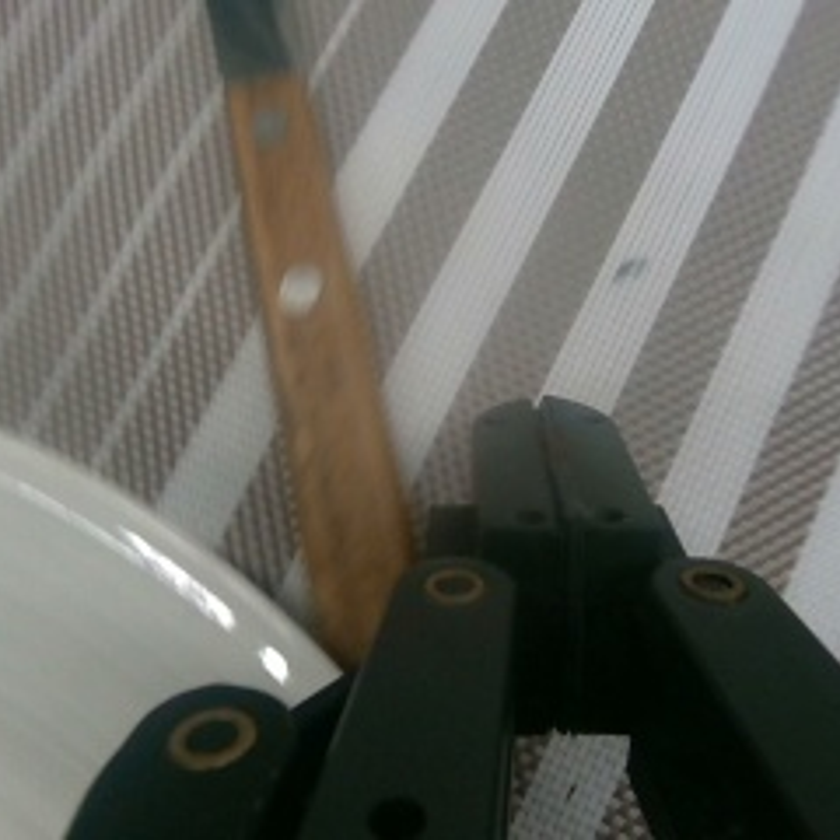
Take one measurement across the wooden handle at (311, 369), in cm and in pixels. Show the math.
Actual size: about 1.5 cm
Endpoints: (275, 376), (372, 359)
Size in pixels = sqrt((372 - 275)^2 + (376 - 359)^2) = 98 px
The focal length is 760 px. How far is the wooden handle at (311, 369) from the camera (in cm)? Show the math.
Distance = focal length * actual size / size in pixels = 760 * 1.5 / 98 = 11.6 cm
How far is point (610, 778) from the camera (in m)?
0.110
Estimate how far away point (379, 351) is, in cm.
12.0
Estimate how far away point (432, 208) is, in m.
0.124
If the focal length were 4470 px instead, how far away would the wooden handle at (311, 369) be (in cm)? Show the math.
Distance = focal length * actual size / size in pixels = 4470 * 1.5 / 98 = 68.4 cm
